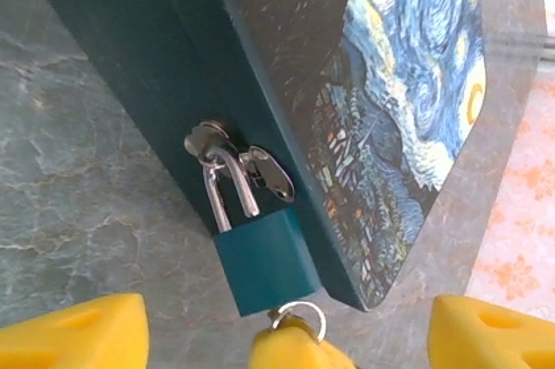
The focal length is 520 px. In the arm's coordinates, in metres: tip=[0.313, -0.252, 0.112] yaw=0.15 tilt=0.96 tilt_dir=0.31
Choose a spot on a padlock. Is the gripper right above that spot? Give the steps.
Padlock: at (265, 256)
Spot straight below the gripper: (10, 191)
Error right in the image: about 0.031 m
Error up in the image: about -0.014 m
Image right, in the arm's axes = (cos(yaw), sin(yaw)) = (cos(0.15), sin(0.15)) = (0.989, 0.149)
Image up, in the arm's axes = (-sin(yaw), cos(yaw)) = (-0.149, 0.989)
Move = error right * image right + error up * image up = 0.031 * (0.989, 0.149) + (-0.014) * (-0.149, 0.989) = (0.033, -0.009) m
New position = tip + move = (0.313, -0.252) + (0.033, -0.009) = (0.346, -0.261) m
Distance to move = sqrt(0.033^2 + (-0.009)^2) = 0.034 m
Lined up (within 0.02 m)? 0.034 >= 0.02, so no
